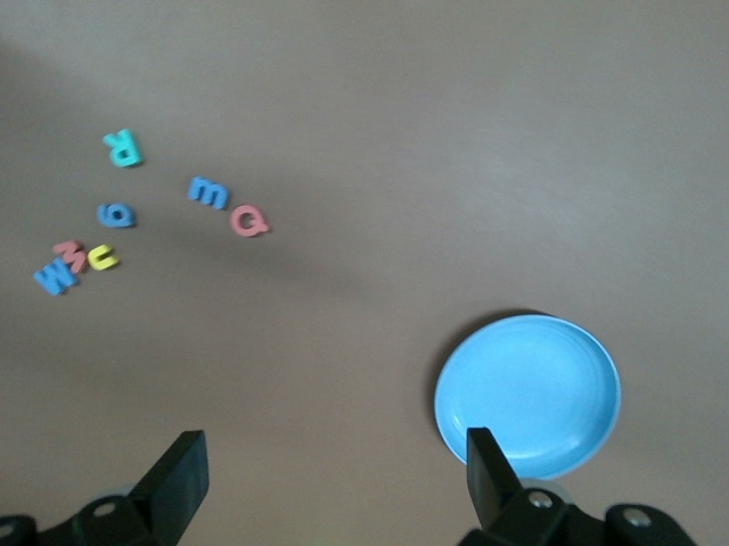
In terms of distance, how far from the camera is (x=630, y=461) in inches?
20.03

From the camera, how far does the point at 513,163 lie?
1.450ft

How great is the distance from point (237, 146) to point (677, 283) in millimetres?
482

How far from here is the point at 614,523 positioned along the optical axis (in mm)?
95

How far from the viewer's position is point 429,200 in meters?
0.453

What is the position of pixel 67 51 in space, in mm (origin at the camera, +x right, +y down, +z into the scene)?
(-296, -221, 433)

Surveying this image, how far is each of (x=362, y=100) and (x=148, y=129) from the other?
22.0cm

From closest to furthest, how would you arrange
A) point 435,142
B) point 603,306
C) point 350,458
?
point 435,142
point 603,306
point 350,458

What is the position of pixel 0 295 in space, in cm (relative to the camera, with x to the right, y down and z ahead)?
(-41.2, 2.3, 49.1)

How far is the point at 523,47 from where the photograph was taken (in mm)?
419

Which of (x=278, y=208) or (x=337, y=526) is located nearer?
(x=278, y=208)

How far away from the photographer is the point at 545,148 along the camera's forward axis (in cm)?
43.8

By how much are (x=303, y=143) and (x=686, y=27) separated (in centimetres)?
37.8

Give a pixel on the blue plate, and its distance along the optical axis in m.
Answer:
(530, 393), 0.488 m

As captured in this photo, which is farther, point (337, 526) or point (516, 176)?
point (337, 526)

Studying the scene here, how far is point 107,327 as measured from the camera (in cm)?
49.5

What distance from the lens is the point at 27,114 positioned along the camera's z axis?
1.466ft

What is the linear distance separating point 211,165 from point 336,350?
0.238 metres
